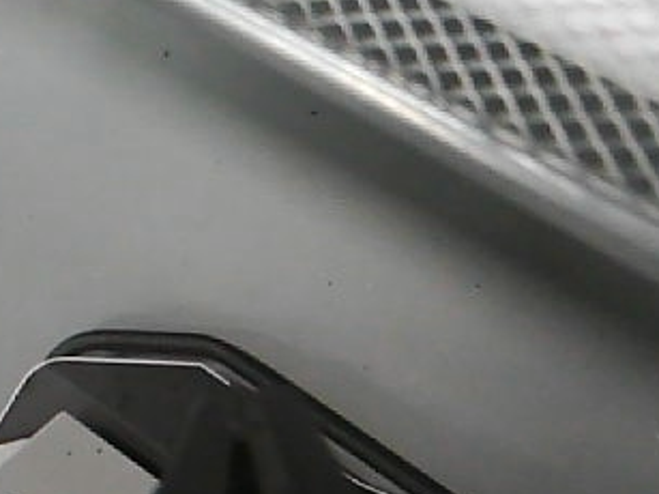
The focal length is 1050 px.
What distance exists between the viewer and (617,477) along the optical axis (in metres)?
0.945

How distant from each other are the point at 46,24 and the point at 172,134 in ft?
0.612

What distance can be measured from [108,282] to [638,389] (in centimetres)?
50.2

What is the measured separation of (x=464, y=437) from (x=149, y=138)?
419 mm

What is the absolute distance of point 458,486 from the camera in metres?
0.968

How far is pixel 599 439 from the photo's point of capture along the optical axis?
0.950 metres

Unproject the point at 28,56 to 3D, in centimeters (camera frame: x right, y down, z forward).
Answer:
(-31.5, -19.9, 108.1)

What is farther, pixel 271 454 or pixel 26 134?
pixel 26 134

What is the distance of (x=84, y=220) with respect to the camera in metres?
1.058

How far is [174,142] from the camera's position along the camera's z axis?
3.450ft

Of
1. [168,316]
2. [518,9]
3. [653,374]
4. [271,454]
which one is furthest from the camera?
[168,316]

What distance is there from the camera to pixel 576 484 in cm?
95.1

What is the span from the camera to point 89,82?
1.071 meters

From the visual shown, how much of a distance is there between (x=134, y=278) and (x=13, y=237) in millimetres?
140

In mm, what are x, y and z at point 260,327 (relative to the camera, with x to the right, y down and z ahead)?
(-66, 77, 1014)

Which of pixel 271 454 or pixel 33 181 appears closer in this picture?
pixel 271 454

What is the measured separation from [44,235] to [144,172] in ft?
0.406

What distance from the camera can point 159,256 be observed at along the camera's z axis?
1.040 metres

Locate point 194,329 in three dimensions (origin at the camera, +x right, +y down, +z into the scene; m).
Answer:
(-0.132, 0.081, 1.028)

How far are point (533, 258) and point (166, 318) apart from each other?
1.156 ft

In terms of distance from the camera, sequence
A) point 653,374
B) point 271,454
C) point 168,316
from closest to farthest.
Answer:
point 271,454 → point 653,374 → point 168,316

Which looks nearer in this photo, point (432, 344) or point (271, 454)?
point (271, 454)

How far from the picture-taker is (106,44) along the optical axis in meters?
1.073
